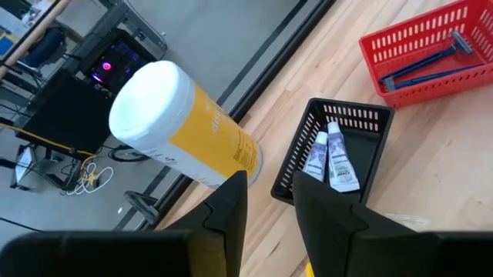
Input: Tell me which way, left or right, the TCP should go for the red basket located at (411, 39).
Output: right
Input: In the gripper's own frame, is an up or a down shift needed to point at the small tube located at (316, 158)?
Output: down
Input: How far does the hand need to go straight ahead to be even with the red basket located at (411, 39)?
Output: 11.6 in
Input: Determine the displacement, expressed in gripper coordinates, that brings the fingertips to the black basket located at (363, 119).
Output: right: 5.8 in, down: 1.3 in and forward: 9.2 in
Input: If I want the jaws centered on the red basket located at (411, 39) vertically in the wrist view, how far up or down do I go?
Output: up: 2.8 in
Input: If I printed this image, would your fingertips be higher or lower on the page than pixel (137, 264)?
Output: higher
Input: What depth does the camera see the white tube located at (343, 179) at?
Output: 13.1 in
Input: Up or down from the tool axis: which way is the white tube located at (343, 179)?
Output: down
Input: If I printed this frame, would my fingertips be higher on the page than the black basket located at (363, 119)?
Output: no
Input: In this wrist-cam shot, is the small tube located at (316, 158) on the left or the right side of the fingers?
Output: right
